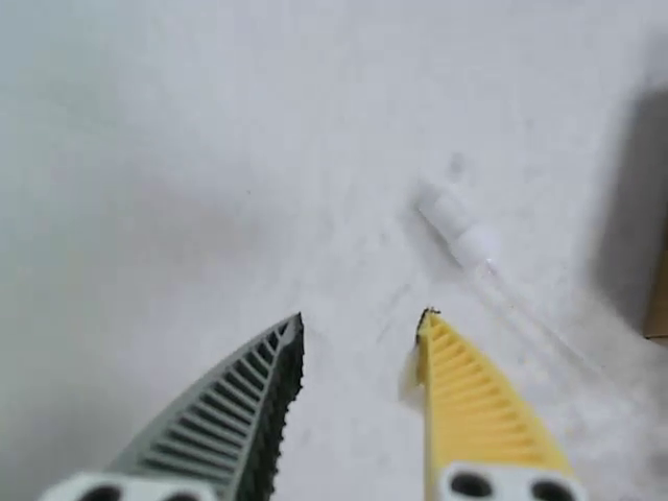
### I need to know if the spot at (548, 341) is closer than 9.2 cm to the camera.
no

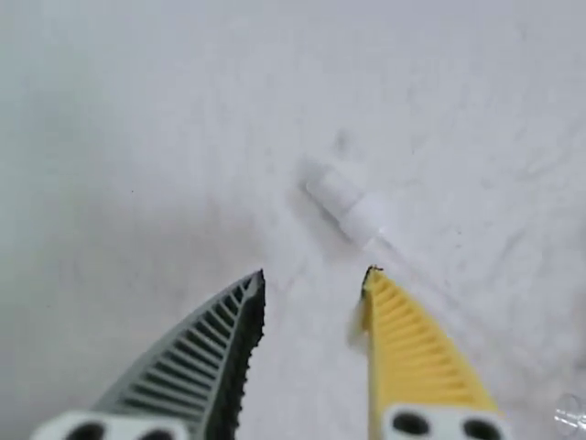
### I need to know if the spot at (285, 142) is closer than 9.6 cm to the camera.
no

